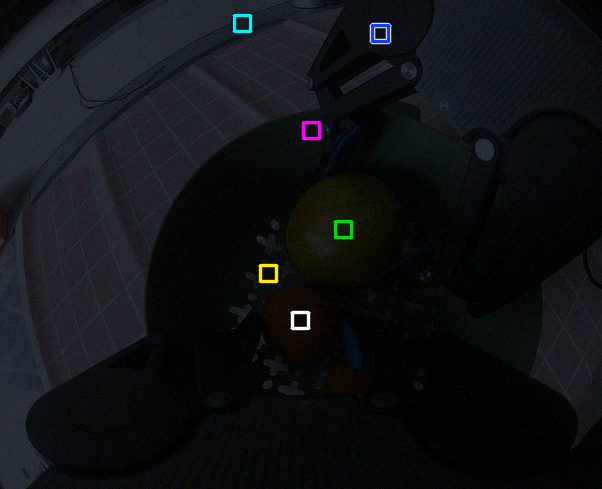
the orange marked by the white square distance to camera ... 142 millimetres
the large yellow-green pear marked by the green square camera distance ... 131 millimetres
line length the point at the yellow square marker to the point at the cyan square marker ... 1578 millimetres
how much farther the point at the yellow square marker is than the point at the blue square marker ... 118 millimetres
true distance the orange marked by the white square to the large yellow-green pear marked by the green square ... 52 millimetres
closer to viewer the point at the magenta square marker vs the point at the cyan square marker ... The point at the magenta square marker
